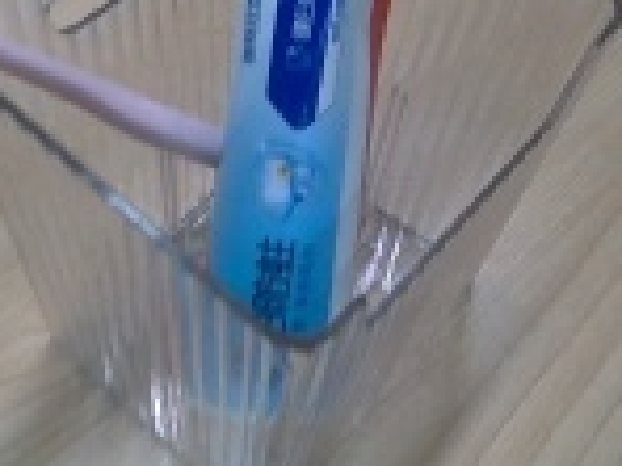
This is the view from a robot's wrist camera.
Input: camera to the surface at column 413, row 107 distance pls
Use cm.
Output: 24.5
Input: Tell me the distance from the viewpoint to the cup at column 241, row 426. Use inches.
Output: 6.9
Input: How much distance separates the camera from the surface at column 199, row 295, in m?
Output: 0.143
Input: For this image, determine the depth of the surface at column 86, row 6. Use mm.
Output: 196
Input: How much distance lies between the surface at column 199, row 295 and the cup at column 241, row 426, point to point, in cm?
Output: 4.2
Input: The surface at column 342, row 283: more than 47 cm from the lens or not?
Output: no
